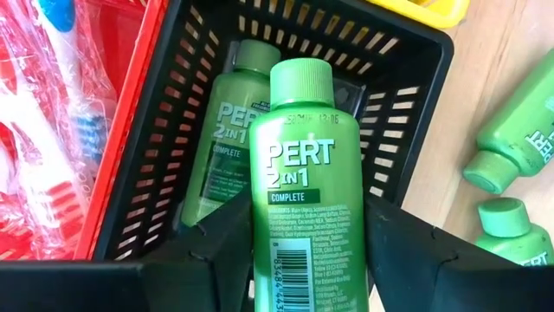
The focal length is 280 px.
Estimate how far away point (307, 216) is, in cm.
8.1
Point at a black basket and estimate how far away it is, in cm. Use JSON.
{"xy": [387, 55], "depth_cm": 13.4}
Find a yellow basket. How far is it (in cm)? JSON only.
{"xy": [439, 13], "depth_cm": 11.5}
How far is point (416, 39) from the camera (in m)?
0.12
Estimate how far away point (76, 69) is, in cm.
12.5
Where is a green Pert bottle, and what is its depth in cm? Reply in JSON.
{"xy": [310, 278], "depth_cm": 8.0}
